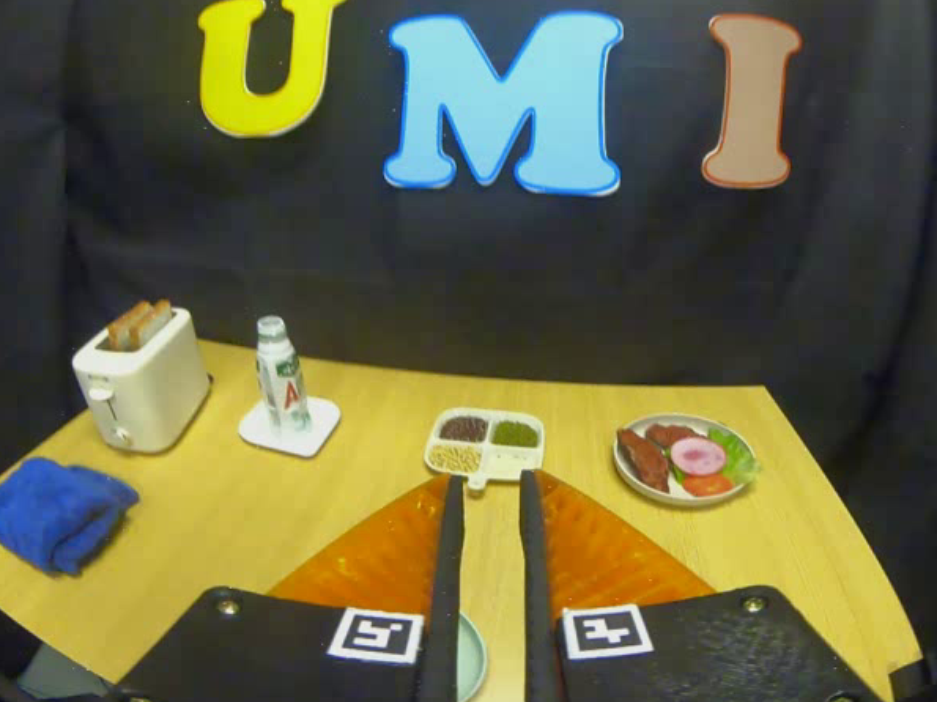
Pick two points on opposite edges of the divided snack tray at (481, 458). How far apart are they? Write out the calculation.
Physical size ≈ 15.9 cm
Edge pixels: (424, 449), (544, 449)
Size in pixels = 544 - 424 = 120 px
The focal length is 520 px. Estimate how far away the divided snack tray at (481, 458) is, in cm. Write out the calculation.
Distance from the camera = focal length × physical size / size in pixels = 520 × 15.9 / 120 = 68.9 cm
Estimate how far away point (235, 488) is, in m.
0.539
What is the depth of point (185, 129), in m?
0.811
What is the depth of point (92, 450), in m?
0.540
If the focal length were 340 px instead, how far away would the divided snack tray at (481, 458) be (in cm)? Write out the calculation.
Distance from the camera = focal length × physical size / size in pixels = 340 × 15.9 / 120 = 45.0 cm
